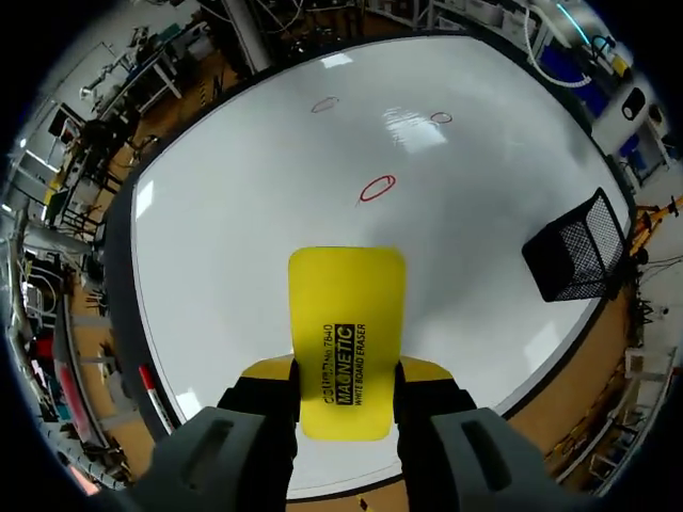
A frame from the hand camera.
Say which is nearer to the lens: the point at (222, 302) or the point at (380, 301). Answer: The point at (380, 301)
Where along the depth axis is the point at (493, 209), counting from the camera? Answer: Approximately 199 mm
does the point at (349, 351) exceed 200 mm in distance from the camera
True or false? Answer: False
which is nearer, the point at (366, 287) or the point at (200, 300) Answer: The point at (366, 287)
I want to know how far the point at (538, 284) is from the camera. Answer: Approximately 174 mm
